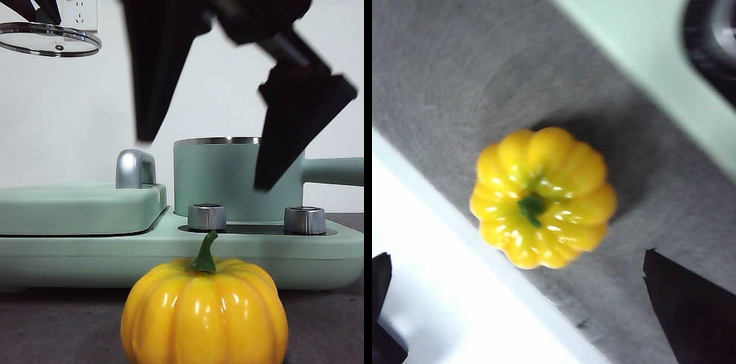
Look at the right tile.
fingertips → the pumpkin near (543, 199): 6 cm.
